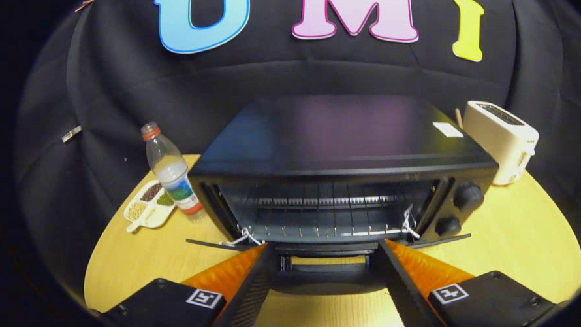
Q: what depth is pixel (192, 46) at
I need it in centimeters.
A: about 47.3 cm
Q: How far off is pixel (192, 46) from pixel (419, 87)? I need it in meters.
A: about 0.693 m
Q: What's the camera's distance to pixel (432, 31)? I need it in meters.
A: about 0.411 m
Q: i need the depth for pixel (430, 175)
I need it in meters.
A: about 0.170 m
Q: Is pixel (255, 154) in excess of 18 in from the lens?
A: no
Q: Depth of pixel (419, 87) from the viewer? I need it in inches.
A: about 21.0 in
